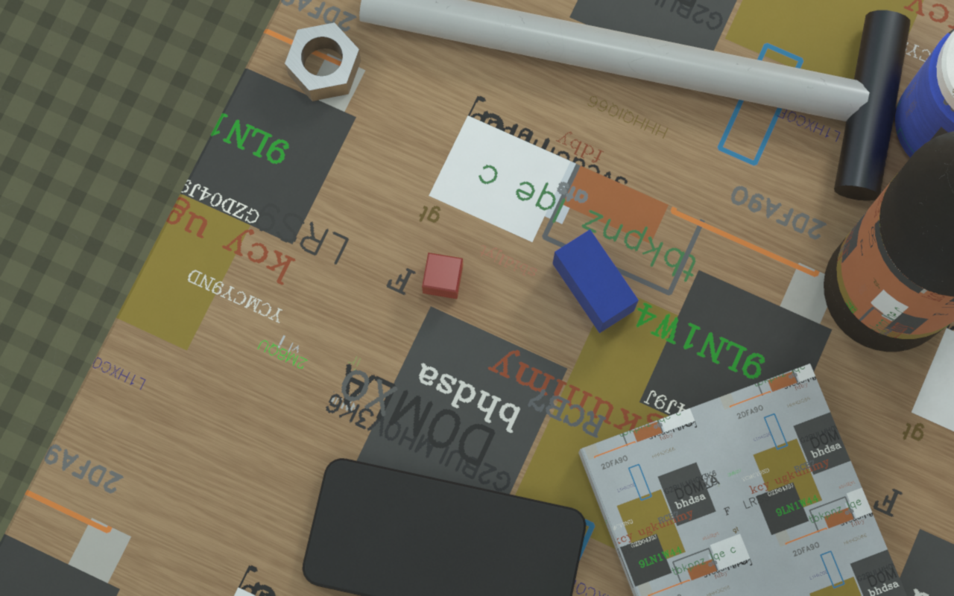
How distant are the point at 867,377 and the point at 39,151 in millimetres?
1185

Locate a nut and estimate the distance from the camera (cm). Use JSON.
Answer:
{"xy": [315, 42], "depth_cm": 108.0}

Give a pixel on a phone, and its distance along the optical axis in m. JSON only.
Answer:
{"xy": [437, 537], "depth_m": 1.022}

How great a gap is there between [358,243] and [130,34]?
102.7cm

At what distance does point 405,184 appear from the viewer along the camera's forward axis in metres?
1.074

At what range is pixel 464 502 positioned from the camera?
1026 millimetres

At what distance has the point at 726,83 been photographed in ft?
3.492

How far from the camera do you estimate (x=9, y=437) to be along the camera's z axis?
6.278 ft

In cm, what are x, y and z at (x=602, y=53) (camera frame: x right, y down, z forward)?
(7.4, -14.4, 106.7)

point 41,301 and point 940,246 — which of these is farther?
point 41,301

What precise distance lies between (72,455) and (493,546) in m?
0.246

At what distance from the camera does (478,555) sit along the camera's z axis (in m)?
1.020

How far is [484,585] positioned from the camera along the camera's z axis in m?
1.016

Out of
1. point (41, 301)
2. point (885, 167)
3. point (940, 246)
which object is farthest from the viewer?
point (41, 301)

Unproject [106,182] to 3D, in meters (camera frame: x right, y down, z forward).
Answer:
(-0.402, -0.125, 1.973)

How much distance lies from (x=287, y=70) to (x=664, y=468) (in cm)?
32.3

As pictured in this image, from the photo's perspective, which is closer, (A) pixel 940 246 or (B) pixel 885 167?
(A) pixel 940 246

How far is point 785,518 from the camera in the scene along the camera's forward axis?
1016 mm

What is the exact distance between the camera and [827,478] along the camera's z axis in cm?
102.1
